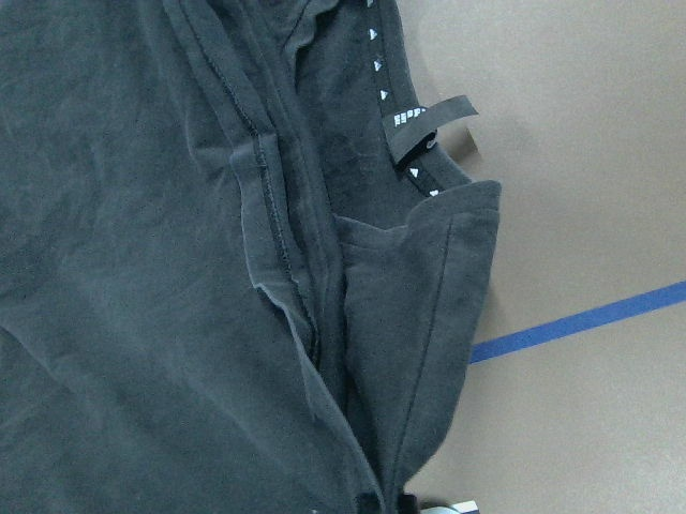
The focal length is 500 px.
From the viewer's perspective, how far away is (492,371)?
0.929ft

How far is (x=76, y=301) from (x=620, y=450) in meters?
0.342

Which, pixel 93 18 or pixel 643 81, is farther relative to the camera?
pixel 93 18

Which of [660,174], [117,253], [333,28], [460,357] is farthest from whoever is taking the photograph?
[117,253]

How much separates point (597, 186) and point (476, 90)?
0.286 ft

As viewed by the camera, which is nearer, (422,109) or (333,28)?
(422,109)

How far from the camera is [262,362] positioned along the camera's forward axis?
0.270 metres

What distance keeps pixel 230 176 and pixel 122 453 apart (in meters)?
0.181

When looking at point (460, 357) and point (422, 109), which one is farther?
point (422, 109)

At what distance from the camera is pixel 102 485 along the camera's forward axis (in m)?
0.299

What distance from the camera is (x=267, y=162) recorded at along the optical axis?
0.290 metres

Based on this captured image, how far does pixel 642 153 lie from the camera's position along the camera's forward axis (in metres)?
0.265

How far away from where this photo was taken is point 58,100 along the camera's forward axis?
34.5cm

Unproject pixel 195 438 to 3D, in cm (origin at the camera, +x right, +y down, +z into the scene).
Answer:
(-8.6, 10.6, 28.6)

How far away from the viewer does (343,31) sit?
1.002 ft

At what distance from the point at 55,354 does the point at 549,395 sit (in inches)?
12.24

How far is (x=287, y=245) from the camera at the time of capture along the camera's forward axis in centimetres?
27.4

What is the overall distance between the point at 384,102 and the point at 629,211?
149 millimetres

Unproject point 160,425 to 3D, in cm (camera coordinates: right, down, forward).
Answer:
(-11.0, 10.2, 29.6)

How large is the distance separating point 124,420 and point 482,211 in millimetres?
246

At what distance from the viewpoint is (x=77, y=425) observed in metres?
0.315

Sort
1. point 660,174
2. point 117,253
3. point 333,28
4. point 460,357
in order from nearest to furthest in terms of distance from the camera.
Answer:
point 460,357
point 660,174
point 333,28
point 117,253

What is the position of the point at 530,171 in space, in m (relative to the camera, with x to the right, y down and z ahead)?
(0.105, -0.047, 0.281)
